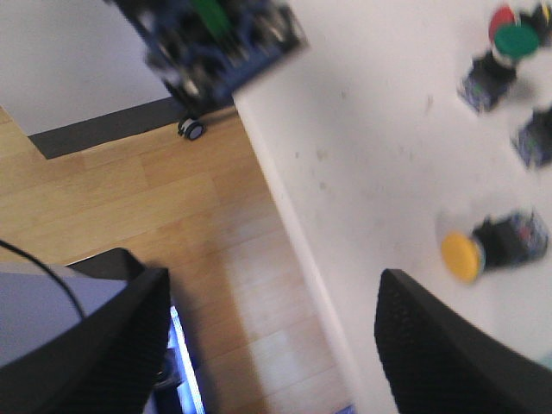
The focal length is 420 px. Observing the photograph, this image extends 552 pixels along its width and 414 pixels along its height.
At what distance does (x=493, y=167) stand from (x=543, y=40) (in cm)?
17.8

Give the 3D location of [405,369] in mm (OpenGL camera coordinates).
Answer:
(30, -39, -96)

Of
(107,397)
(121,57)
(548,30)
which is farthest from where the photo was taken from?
(121,57)

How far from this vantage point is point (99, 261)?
89.7cm

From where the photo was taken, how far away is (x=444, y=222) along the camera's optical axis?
37.2 centimetres

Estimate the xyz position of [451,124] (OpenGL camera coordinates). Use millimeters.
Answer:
(172, 70, -412)

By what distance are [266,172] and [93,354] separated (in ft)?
1.050

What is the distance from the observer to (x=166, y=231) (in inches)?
43.64

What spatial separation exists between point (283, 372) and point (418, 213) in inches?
29.91

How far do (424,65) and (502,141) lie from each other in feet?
0.347

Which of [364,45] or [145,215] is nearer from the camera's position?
[364,45]

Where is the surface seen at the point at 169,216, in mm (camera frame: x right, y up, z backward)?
(-275, -53, -1125)

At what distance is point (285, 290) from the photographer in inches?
42.58

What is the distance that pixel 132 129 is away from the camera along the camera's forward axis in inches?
46.68

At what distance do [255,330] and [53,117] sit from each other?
0.712 metres

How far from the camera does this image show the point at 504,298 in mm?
348

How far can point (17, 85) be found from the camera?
910 millimetres

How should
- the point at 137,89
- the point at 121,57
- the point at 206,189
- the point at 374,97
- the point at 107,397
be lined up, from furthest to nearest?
1. the point at 206,189
2. the point at 137,89
3. the point at 121,57
4. the point at 374,97
5. the point at 107,397

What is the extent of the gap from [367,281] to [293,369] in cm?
75.0

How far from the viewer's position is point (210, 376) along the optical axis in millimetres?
990

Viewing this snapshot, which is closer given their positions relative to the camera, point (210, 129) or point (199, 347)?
point (199, 347)

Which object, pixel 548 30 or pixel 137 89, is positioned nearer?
pixel 548 30

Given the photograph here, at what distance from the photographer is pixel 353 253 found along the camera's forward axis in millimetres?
358
